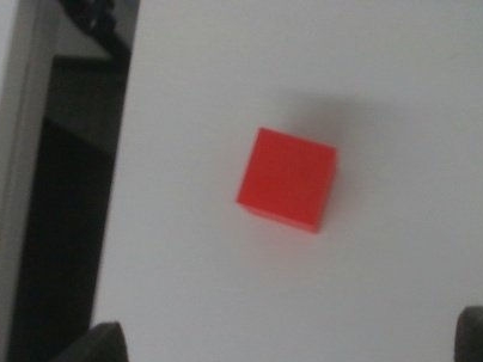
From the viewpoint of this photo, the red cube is 0.323 m away.
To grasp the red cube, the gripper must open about 0.051 m.
